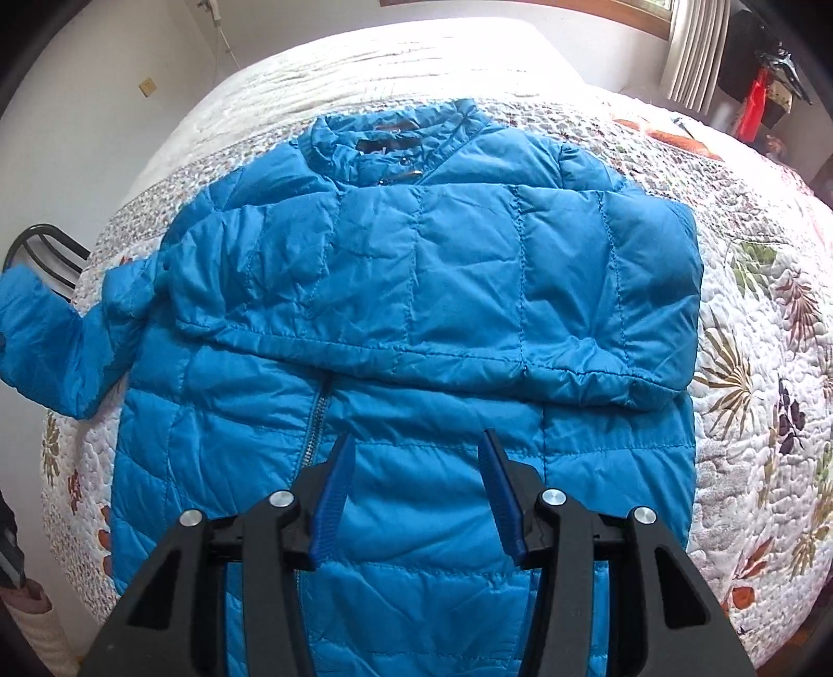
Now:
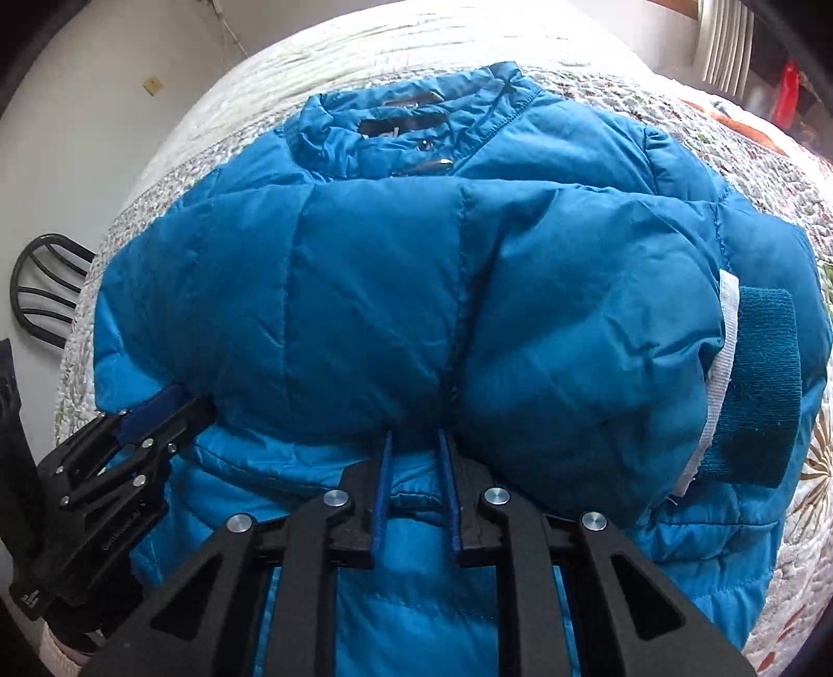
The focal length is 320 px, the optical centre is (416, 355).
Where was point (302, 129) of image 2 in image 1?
[315, 144]
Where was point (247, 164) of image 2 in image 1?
[268, 167]
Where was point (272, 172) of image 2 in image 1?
[291, 174]
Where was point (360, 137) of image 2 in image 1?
[357, 152]
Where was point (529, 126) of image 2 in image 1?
[476, 149]
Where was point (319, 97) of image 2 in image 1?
[325, 118]
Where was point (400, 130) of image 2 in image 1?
[387, 149]
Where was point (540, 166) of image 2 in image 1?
[479, 175]
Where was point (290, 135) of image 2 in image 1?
[304, 147]
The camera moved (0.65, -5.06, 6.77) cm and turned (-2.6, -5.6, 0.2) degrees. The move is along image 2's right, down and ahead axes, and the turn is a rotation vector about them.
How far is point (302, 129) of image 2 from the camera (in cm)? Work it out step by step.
Same point in image 1: (315, 144)
Lens distortion: too large to triangulate
Depth ≈ 16.7 cm
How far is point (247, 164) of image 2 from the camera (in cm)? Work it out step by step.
Same point in image 1: (268, 167)
Lens distortion: too large to triangulate
Depth ≈ 17.6 cm
